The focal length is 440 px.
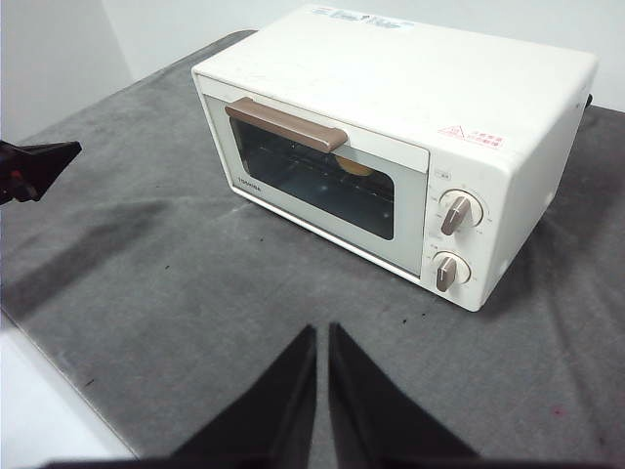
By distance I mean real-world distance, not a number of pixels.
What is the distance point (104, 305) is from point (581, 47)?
0.768 meters

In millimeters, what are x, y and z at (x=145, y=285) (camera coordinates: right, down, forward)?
(-211, 64, 535)

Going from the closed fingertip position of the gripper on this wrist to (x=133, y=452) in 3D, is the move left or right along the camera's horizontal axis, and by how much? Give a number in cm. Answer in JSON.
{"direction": "left", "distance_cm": 17.0}

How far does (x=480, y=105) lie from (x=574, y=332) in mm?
248

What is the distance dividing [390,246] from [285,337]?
14.7 centimetres

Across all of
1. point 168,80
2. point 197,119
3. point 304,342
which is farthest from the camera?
point 168,80

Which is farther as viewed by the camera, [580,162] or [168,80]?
[168,80]

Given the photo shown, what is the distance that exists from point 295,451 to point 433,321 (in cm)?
40.0

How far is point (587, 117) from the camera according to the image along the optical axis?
2.278 ft

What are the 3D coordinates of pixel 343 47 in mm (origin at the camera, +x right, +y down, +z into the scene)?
(25, -203, 481)

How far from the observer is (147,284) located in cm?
53.5

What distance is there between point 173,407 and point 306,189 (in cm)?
28.4

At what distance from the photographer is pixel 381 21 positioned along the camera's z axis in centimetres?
52.0

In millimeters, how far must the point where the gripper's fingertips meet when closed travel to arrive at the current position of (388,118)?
288

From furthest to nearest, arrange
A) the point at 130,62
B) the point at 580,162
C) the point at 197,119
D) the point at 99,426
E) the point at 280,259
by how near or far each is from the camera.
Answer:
the point at 130,62
the point at 197,119
the point at 580,162
the point at 280,259
the point at 99,426

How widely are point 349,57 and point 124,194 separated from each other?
1.315 ft

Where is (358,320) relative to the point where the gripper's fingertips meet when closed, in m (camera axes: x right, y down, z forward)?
(0.040, 0.065, 0.350)

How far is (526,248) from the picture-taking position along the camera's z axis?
52.1 cm

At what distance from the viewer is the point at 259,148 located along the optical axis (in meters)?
0.575

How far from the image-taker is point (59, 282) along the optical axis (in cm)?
55.0

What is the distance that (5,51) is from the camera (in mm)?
1176

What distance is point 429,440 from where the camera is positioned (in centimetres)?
7.0

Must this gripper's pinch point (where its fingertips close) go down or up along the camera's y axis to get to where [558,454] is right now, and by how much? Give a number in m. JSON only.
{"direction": "down", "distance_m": 0.154}

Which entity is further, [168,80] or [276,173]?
[168,80]

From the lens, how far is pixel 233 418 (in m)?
0.076

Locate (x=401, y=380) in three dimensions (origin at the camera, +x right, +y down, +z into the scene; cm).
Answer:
(7.8, 14.1, 42.3)

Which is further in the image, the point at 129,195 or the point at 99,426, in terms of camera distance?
the point at 129,195
